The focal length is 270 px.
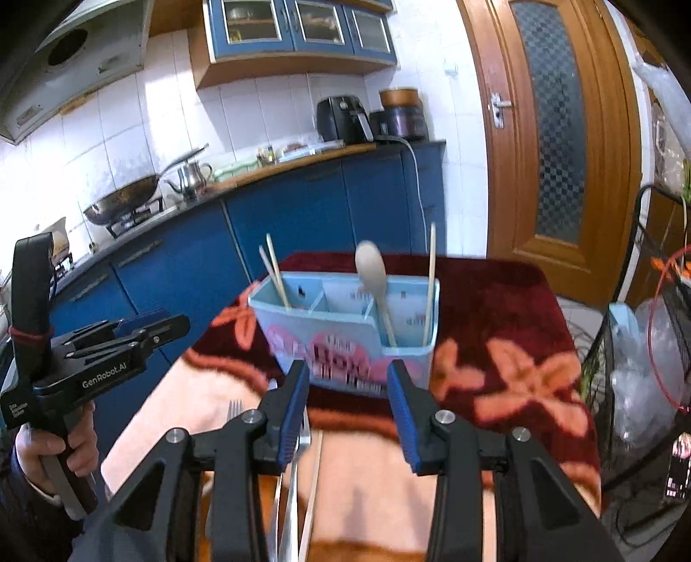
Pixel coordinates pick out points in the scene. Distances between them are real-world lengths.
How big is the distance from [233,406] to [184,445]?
10.14 inches

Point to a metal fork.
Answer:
[234, 409]

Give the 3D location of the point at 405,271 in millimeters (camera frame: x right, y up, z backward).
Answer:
(108, 53, -477)

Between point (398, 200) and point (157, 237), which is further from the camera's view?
point (398, 200)

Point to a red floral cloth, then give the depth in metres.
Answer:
(496, 328), 0.315 metres

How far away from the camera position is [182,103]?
0.77m

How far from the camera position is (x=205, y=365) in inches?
14.02

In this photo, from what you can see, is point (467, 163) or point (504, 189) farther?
point (467, 163)

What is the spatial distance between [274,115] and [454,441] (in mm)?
1481

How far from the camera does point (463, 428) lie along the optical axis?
6.9 centimetres

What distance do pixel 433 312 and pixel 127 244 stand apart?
74.6cm

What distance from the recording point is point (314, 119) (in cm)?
123.3

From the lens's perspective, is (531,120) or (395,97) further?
(395,97)

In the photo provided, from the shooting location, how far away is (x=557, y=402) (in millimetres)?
203

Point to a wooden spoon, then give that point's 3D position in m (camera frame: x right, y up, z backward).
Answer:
(373, 276), at (0.026, 0.022, -0.251)

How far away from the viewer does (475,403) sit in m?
0.23

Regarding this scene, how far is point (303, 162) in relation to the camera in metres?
0.76

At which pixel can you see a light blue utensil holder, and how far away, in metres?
(345,328), 0.226 metres

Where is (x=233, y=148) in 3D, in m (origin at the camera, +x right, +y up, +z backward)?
(-0.539, 0.723, -1.035)

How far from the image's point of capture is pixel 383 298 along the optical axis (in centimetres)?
26.5

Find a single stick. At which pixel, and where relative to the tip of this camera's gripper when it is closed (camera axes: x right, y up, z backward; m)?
(431,284), offset (0.078, 0.051, -0.108)

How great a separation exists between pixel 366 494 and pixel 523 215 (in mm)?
1386
